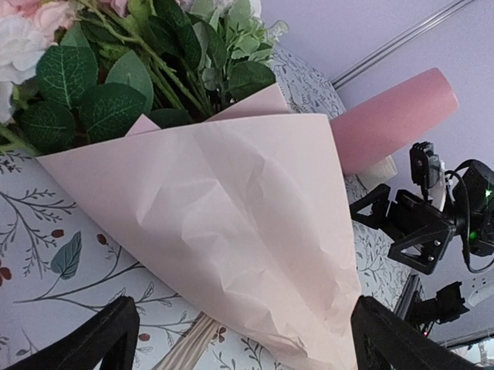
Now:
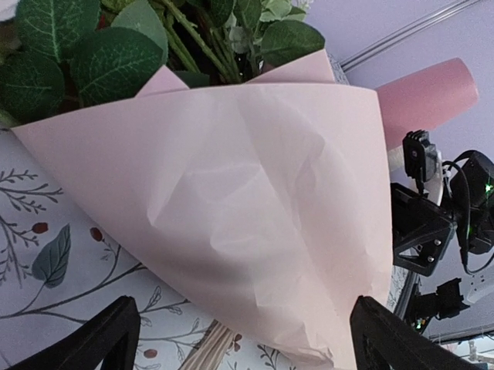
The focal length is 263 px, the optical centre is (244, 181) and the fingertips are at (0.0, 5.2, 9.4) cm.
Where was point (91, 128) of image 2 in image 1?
[94, 158]
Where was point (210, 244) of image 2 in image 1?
[182, 238]
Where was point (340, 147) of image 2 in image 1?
[282, 166]
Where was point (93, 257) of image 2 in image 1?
[99, 257]
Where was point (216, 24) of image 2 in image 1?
[191, 68]
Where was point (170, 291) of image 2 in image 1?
[162, 286]
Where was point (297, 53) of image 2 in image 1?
[257, 87]
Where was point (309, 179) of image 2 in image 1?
[256, 189]
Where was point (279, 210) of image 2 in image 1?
[236, 214]
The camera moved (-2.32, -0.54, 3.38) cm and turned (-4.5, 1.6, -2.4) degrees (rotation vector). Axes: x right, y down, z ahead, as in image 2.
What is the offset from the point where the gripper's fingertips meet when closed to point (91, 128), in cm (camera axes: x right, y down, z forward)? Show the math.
In image 1: (94, 158)
Lens distortion: too large to triangulate
Depth by eye ≈ 7.4 cm
Right of the camera ≈ -4.9 cm
Down from the camera ≈ -1.7 cm
From the fingertips = (right, down, depth) - fingertips = (-4.9, -1.7, 7.4) - (0.0, 5.2, 9.4) = (-4.9, -6.9, -2.0) cm
Is that point where the fingertips would close? no
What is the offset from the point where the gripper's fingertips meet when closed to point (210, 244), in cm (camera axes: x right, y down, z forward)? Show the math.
In image 1: (182, 238)
Lens distortion: small
With the camera's turn undone = (182, 238) rotated by (4.5, -1.6, 2.4) degrees = (173, 214)
Disparity in x = 173 - 210 = -37 px
Pixels from centre = 173 - 244 = -71 px
Depth = (focal length * move right - pixels from centre * move ahead) / disparity = (263 * (-2.32) - (-71) * 3.38) / (-37) = (-610.16 - (-239.98)) / (-37) = -370.18 / (-37) = 10.0 cm
Right of the camera = (x - centre x) * depth / focal length = (210 - 244) * 10.0 / 263 = -1.3 cm
Down from the camera = (y - centre y) * depth / focal length = (244 - 181) * 10.0 / 263 = 2.4 cm
From the fingertips = (right, down, depth) - fingertips = (-1.3, 2.4, 10.0) - (0.0, 5.2, 9.4) = (-1.3, -2.8, 0.6) cm
Is that point where the fingertips would close? no
